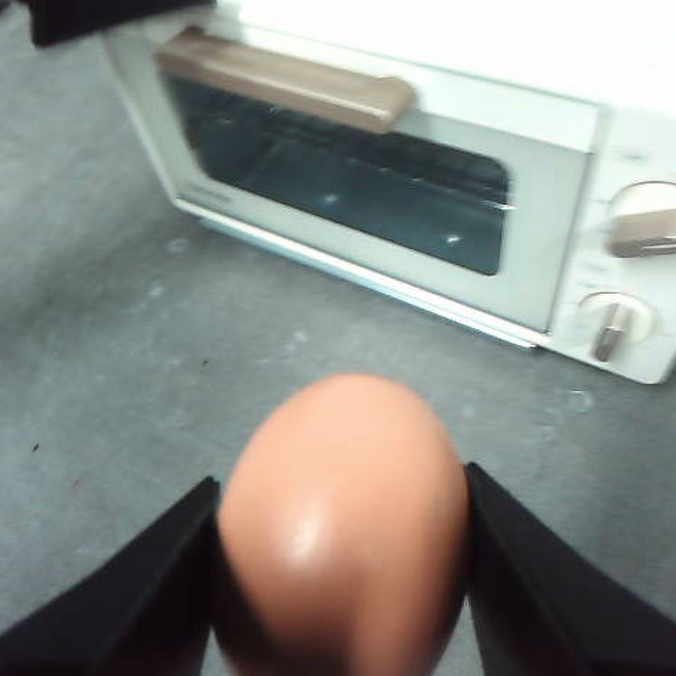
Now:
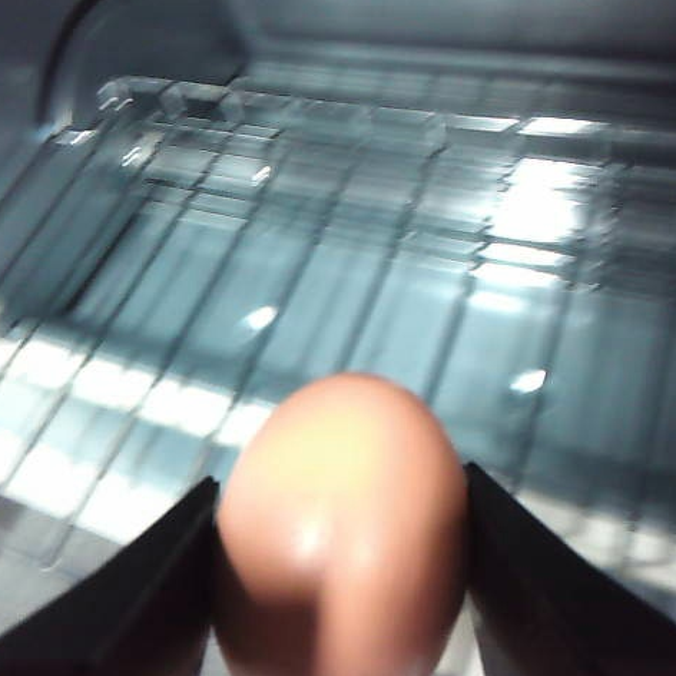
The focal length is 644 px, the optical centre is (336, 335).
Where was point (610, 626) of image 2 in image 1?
on the gripper
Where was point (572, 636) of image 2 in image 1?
on the gripper
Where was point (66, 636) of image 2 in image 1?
on the gripper
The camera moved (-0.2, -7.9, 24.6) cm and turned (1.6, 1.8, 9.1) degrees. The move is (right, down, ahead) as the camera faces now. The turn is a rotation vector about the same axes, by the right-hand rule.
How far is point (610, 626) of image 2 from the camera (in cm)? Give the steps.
In image 1: it moves with the camera, so can't triangulate
Estimated depth ~ 7.2 cm
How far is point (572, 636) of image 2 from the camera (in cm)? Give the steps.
In image 1: it moves with the camera, so can't triangulate
Estimated depth ~ 7.0 cm
